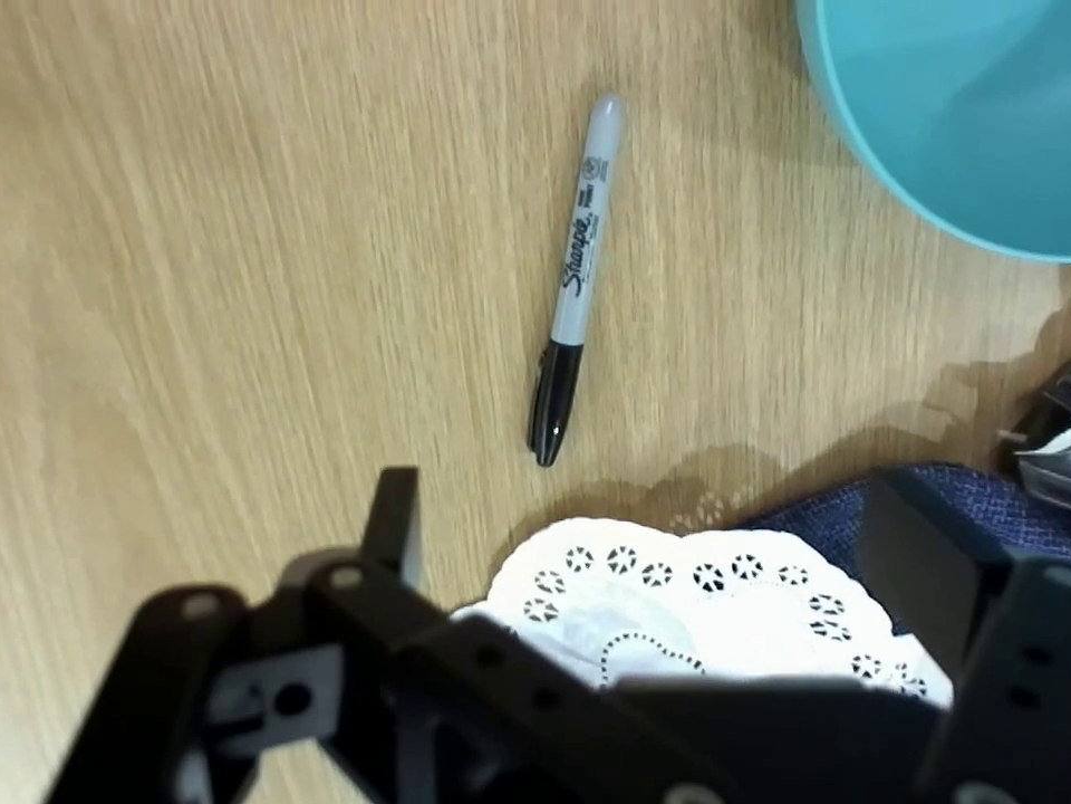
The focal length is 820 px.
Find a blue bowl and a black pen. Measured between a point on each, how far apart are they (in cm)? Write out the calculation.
Blue bowl: at (1010, 102), depth ≈ 27.8 cm
Black pen: at (553, 394), depth ≈ 30.7 cm
Difference in the image plane ≈ 18.2 cm
Depth difference = 30.7 - 27.8 = 2.9 cm
Total distance = √(difference in the image plane² + depth difference²) = √(18.2² + 2.9²) = 18.4 cm
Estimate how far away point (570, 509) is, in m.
0.336
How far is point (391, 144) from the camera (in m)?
0.282
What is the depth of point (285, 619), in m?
0.114
